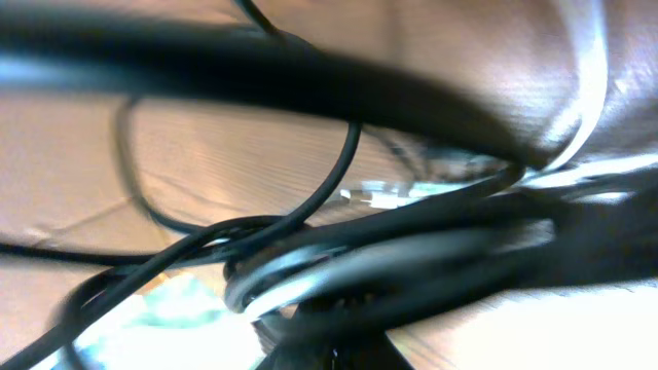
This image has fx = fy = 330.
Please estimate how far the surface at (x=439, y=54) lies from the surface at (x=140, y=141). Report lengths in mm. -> 543 millimeters
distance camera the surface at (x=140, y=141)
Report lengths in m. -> 0.555 meters
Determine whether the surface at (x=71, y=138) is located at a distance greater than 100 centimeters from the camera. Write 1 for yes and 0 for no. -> 0
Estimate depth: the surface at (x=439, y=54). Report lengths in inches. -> 5.9 inches
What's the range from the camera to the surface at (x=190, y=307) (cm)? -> 83.4 centimeters
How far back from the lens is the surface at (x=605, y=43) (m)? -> 0.111 meters
